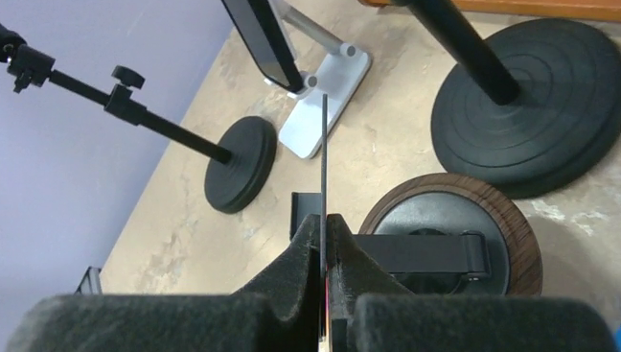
**For the spot at (517, 238) and the spot at (88, 115), which is farther from the camera?**
spot at (88, 115)

**For the spot at (152, 79) and the spot at (114, 307), which is farther from the camera?**
spot at (152, 79)

**For the spot at (249, 57) and the spot at (431, 1), which is farther from the camera?**
spot at (249, 57)

**How far from the spot at (152, 79) is the spot at (88, 115)? Give it in m.**
0.107

**Depth reading at the spot at (559, 114)? Give it in m.**
0.210

**Find the distance between the spot at (249, 57) and the spot at (431, 1). Give it in m.**
0.425

